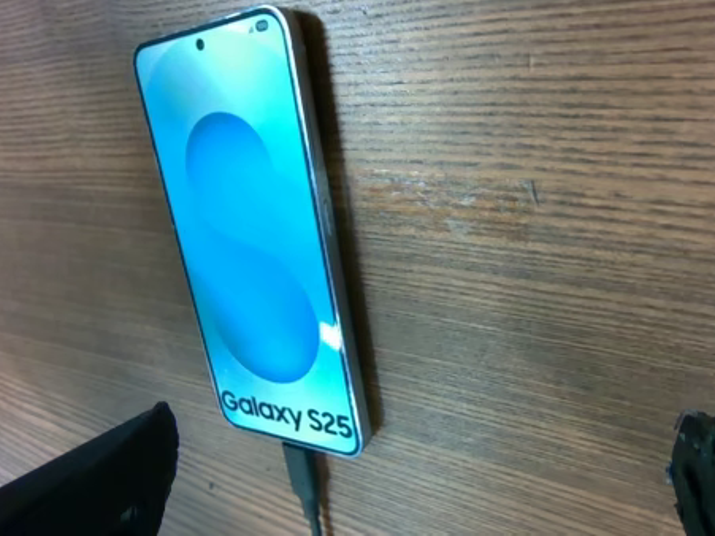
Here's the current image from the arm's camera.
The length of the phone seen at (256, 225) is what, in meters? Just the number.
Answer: 0.144
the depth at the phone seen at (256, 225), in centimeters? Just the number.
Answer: 16.4
